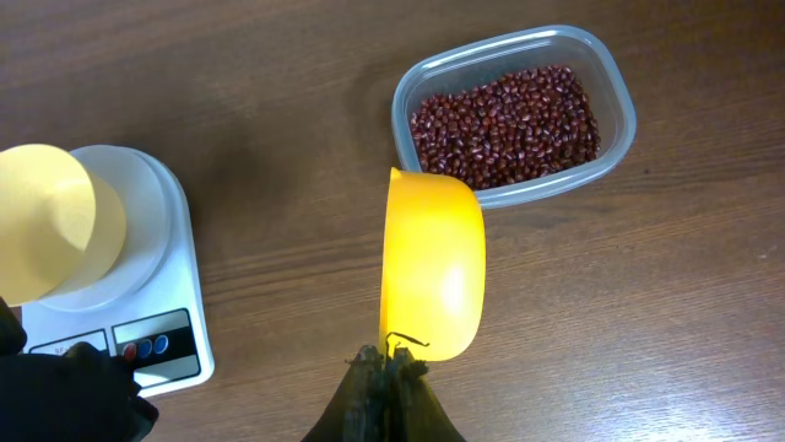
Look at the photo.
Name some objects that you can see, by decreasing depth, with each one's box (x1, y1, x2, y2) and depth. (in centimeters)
- yellow bowl: [0, 145, 126, 306], 32.9 cm
- white kitchen scale: [22, 145, 215, 397], 32.6 cm
- red beans: [410, 65, 601, 190], 30.4 cm
- clear plastic container: [392, 26, 637, 209], 30.0 cm

